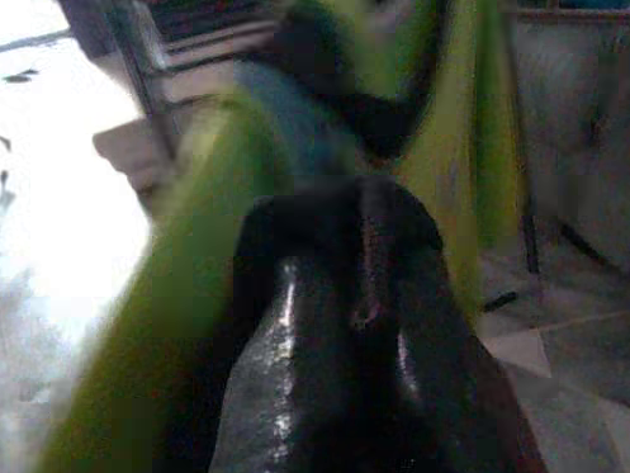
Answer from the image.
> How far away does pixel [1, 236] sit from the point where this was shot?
50.0 inches.
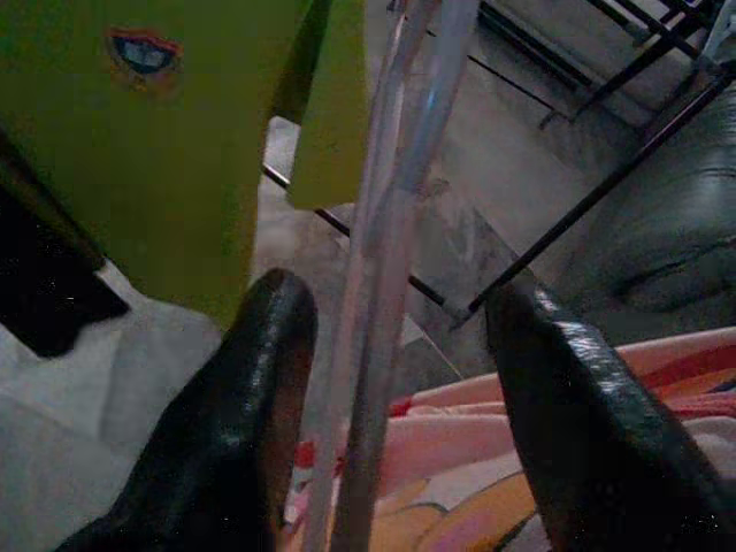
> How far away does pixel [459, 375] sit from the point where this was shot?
33.7 inches.
